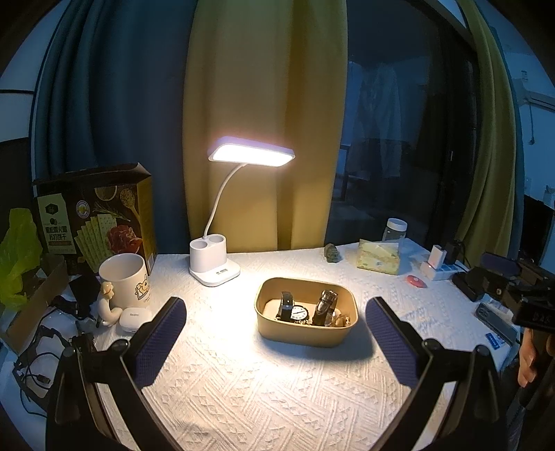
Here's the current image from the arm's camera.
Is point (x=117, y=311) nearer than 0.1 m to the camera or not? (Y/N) N
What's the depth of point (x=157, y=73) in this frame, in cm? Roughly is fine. 35
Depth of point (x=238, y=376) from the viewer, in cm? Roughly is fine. 25
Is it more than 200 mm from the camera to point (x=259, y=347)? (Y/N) Y
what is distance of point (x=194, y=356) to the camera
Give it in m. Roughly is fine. 0.27
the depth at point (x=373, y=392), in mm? 220
